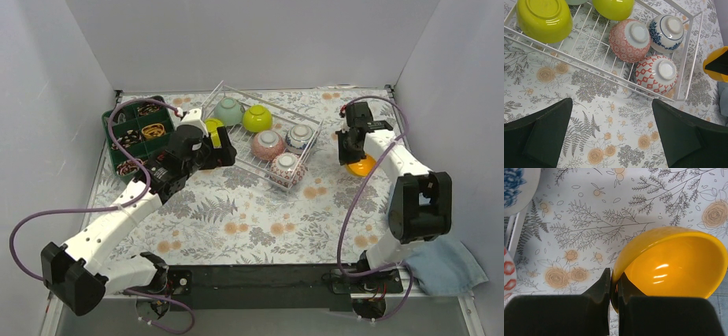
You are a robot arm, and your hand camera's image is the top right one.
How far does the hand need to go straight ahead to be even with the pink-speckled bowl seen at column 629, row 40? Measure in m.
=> 0.201m
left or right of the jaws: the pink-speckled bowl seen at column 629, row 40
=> Right
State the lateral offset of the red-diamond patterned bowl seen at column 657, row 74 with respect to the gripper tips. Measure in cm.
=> Right 10.5cm
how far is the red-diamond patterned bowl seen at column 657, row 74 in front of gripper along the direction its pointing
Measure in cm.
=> 14.8cm
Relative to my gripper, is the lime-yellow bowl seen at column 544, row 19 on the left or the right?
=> Left
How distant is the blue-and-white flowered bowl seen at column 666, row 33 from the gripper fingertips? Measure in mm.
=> 297mm
